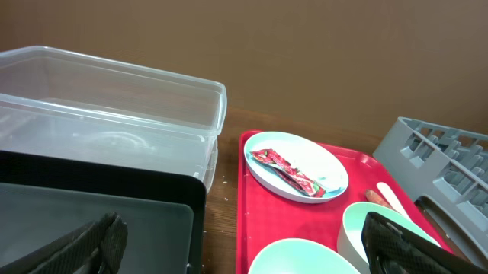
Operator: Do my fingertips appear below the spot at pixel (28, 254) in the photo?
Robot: no
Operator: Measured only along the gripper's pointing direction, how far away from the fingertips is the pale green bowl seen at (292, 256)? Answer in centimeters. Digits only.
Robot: 9.6
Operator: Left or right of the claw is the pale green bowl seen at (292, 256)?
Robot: right
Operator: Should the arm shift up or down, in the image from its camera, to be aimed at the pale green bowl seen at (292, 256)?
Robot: down
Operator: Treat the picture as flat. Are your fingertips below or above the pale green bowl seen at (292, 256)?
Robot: above
